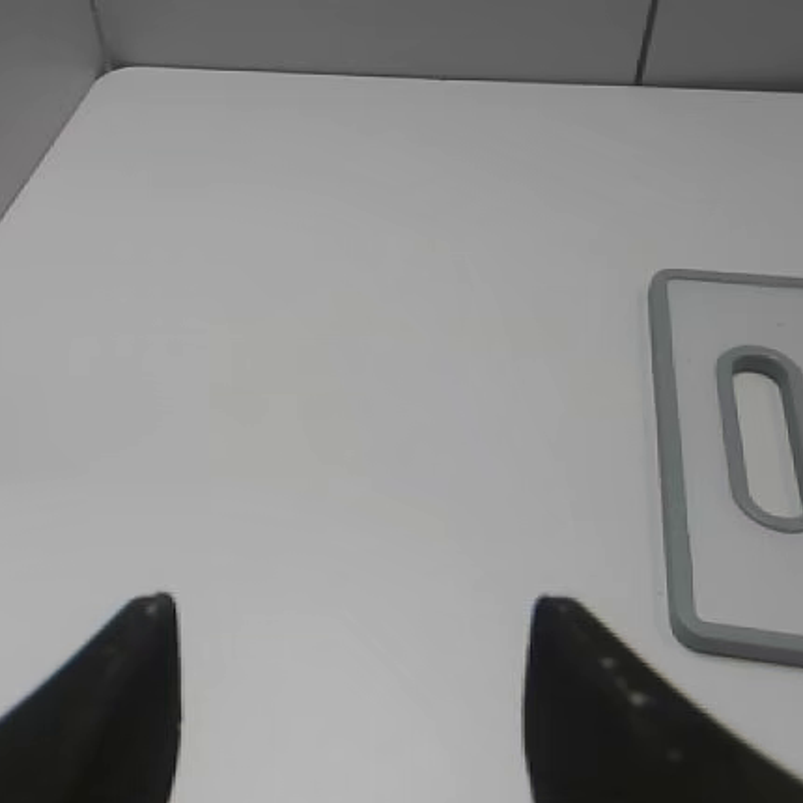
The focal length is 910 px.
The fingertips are 22.9 cm off the table.
